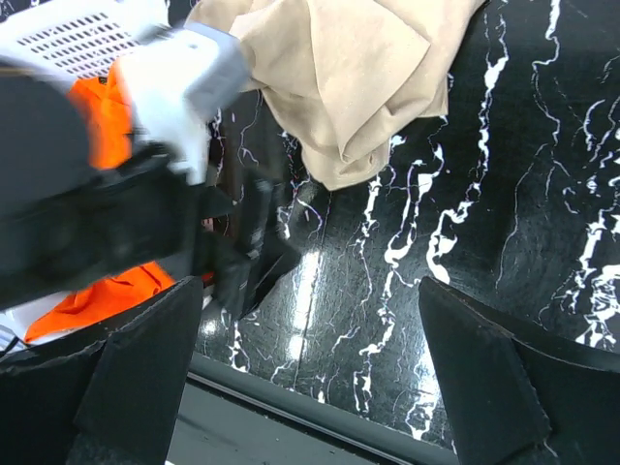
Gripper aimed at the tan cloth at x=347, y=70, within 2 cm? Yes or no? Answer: No
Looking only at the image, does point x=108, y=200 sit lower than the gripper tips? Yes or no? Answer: No.
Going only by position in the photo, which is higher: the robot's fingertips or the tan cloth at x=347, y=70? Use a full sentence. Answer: In the photo, the tan cloth at x=347, y=70 appears higher than the robot's fingertips.
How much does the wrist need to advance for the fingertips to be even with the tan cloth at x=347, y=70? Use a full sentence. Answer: Only counting the approach direction, the tan cloth at x=347, y=70 is forward of the fingertip plane by 23.1 cm.
